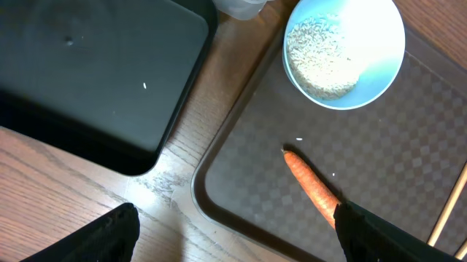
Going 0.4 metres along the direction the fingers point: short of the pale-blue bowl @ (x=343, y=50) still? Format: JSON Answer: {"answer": false}
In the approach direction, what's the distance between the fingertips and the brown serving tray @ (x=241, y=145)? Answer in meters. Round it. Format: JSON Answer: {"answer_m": 0.17}
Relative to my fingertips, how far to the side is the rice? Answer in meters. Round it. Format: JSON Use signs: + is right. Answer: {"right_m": 0.09}
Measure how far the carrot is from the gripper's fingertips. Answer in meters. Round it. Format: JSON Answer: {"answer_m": 0.20}
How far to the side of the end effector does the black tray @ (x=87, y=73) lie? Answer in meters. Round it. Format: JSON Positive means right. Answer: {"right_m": -0.16}
